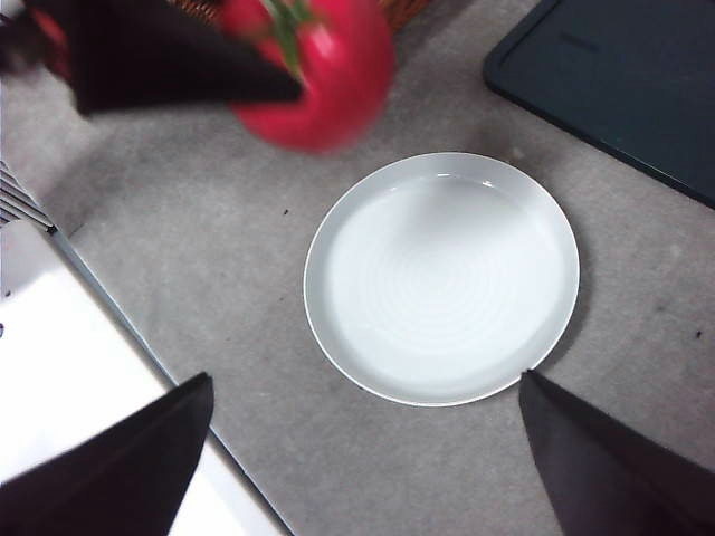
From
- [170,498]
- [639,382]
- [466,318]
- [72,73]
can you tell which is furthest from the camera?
[466,318]

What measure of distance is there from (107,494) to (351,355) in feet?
0.869

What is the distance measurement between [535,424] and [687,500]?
0.137ft

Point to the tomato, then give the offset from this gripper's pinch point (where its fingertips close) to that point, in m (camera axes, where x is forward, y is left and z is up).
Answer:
(323, 68), offset (0.063, 0.017, 0.103)

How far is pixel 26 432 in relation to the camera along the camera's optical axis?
1.307 ft

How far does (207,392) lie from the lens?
0.390ft

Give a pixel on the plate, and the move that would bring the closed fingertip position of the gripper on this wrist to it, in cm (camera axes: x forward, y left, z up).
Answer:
[442,279], offset (22.8, -5.3, 2.0)

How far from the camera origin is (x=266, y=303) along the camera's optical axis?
1.268 feet

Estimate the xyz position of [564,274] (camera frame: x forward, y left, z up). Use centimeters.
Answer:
(32.2, -12.6, -0.5)

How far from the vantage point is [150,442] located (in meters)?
0.092

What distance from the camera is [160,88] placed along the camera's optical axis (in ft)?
0.573

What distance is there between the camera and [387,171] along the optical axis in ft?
1.259

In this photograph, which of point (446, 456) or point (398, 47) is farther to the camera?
point (398, 47)

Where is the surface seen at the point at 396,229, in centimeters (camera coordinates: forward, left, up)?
(37.6, -2.2, 2.8)

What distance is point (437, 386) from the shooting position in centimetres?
32.1

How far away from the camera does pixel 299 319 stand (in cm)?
37.3

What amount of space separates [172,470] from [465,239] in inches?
11.25

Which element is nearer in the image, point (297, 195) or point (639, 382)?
point (639, 382)

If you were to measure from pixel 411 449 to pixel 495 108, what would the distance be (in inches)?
10.44
